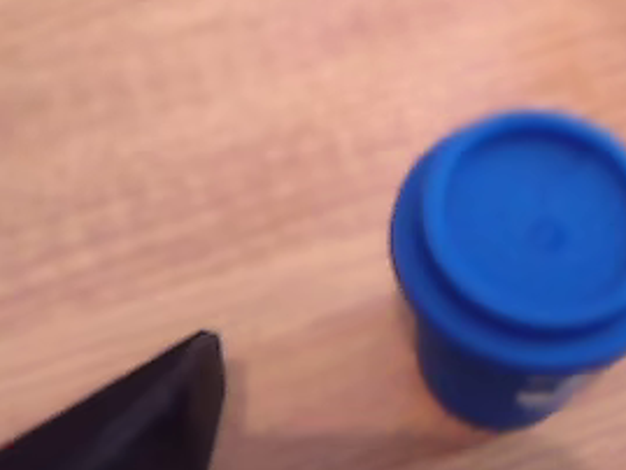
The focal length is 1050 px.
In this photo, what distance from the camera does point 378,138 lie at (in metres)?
0.19

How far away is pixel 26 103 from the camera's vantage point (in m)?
0.20

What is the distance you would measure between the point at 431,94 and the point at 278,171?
0.110 feet

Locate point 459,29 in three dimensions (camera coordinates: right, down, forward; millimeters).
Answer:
(29, -41, 208)

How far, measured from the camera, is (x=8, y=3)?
210 millimetres

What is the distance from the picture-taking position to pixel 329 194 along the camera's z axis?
187 millimetres

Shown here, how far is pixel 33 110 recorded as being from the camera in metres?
0.20

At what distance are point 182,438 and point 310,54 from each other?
9.9cm

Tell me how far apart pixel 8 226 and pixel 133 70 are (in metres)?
0.04

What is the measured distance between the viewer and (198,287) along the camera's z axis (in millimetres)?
178

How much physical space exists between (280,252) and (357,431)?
1.32 inches

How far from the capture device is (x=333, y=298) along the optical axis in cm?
17.7

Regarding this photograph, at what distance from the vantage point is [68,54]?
8.01 inches

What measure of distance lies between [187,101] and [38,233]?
0.116 ft

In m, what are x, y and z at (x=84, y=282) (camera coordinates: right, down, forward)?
(-0.036, 0.007, 0.179)

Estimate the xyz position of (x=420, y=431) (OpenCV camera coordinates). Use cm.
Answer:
(1.7, 3.0, 16.5)

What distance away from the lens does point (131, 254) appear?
182 millimetres

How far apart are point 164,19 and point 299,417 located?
8.5 cm
